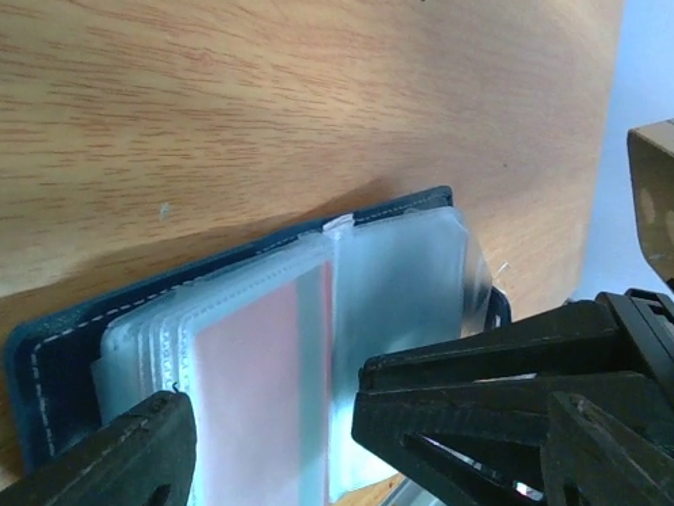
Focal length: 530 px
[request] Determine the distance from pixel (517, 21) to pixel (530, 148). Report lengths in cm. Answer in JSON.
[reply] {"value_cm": 9}
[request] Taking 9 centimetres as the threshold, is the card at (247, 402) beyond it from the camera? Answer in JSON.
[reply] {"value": true}
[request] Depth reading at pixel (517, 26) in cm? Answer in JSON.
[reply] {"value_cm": 28}
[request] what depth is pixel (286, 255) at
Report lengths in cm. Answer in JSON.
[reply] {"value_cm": 13}
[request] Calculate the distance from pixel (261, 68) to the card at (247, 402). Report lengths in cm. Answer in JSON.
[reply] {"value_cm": 8}
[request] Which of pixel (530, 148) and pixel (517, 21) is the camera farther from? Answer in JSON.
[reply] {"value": "pixel (530, 148)"}
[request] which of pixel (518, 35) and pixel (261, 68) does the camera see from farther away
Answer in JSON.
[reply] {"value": "pixel (518, 35)"}
